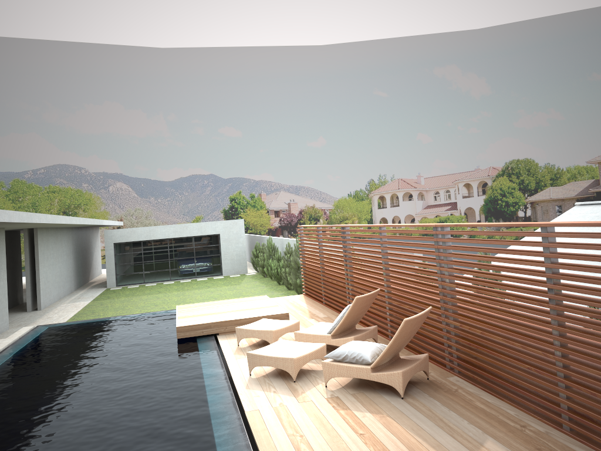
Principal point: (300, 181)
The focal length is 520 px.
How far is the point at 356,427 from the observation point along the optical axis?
4.74 metres

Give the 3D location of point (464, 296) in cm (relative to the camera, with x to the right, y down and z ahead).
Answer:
(179, 125, 565)

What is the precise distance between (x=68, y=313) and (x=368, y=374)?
581 inches

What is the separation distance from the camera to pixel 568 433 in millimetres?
4234

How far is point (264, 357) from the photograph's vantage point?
645 cm

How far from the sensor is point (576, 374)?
4107mm

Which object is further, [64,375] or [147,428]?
[64,375]

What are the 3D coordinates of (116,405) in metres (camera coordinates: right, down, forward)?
(-2.10, 2.55, 5.91)

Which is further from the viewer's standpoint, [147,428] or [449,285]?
[449,285]

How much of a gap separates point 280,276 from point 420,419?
15.7 metres

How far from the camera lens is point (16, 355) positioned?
8.88 meters

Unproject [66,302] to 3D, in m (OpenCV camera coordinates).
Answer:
(-9.20, 4.75, 20.40)

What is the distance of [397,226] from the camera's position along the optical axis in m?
7.26

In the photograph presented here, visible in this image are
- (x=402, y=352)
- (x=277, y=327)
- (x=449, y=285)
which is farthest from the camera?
(x=277, y=327)

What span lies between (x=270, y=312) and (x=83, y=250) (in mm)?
21370

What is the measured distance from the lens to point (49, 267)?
2033 centimetres

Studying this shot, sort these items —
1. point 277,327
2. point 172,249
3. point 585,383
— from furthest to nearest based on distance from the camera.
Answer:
1. point 172,249
2. point 277,327
3. point 585,383

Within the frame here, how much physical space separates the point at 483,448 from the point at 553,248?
1720 millimetres

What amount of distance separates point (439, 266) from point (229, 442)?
10.1 feet

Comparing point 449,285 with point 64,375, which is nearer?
point 449,285

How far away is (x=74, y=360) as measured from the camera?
8.21 metres

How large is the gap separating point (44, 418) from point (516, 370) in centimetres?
495

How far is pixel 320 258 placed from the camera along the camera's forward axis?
37.0 ft
